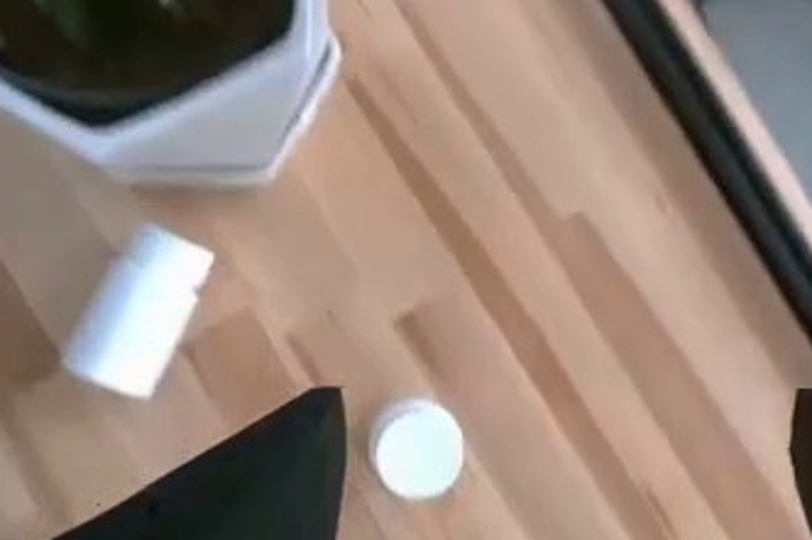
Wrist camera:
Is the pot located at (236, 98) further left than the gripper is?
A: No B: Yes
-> B
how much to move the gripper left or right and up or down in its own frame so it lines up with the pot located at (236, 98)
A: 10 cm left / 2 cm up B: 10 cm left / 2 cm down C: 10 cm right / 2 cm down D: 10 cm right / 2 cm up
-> A
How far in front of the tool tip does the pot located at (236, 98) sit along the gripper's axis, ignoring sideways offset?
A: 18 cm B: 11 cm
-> A
